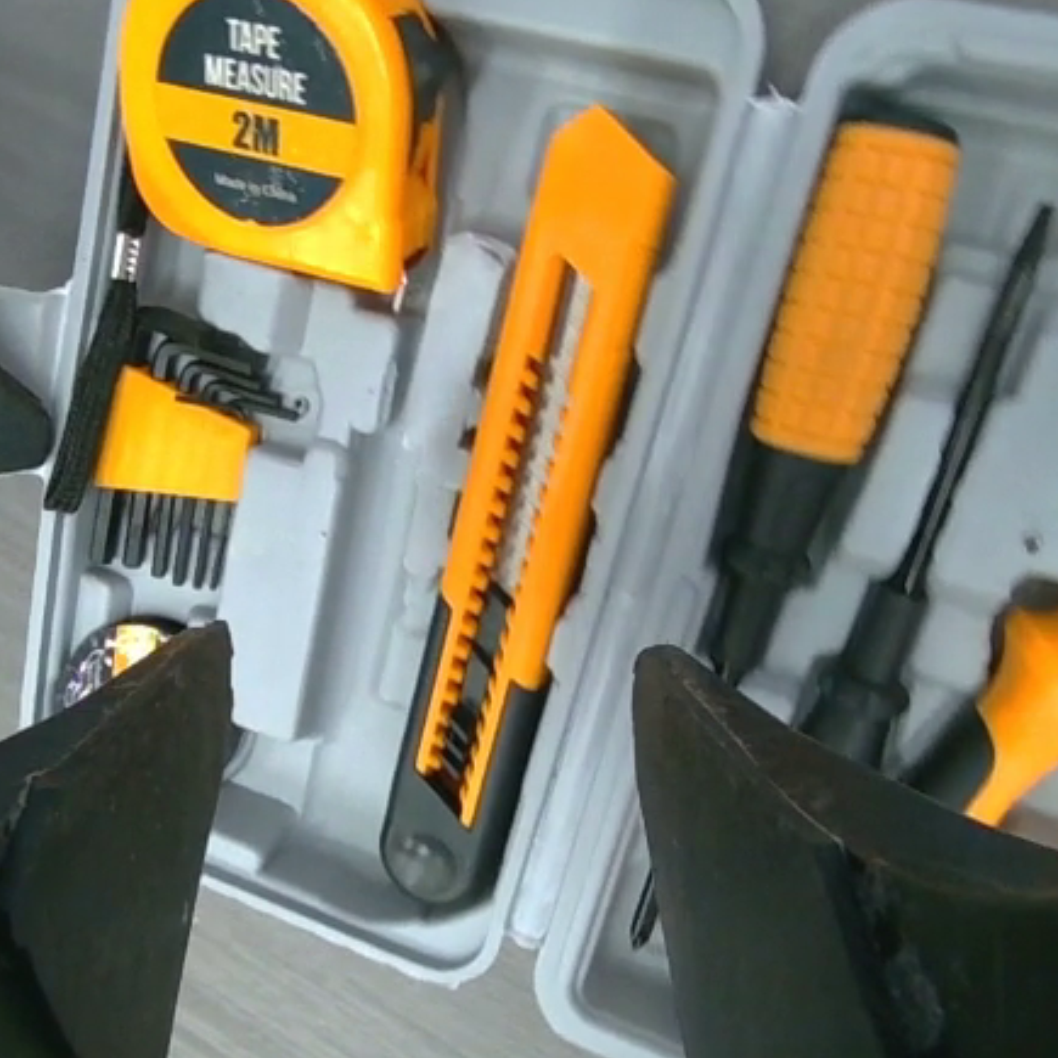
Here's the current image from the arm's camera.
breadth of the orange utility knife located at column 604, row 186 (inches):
1.0
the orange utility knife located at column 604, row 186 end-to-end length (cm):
15.6
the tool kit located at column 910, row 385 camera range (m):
0.181
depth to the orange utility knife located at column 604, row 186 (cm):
18.0
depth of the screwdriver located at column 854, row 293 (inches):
6.7
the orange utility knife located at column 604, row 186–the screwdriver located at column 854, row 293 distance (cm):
4.5
